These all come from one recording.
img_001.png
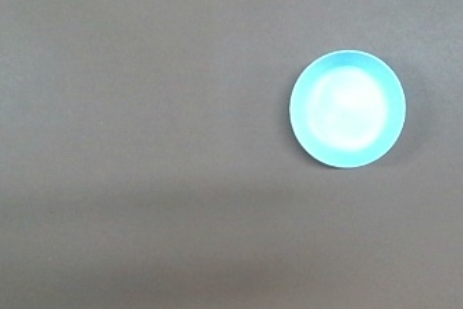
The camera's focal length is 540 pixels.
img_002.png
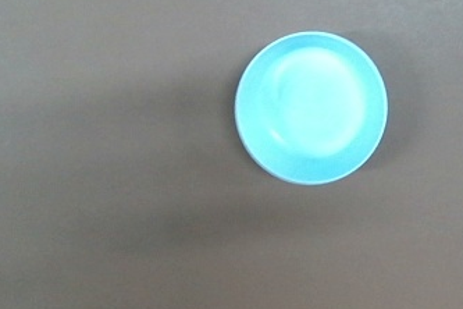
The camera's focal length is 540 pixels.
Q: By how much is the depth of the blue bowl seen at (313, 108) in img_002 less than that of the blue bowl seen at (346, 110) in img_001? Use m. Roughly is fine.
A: 0.13 meters
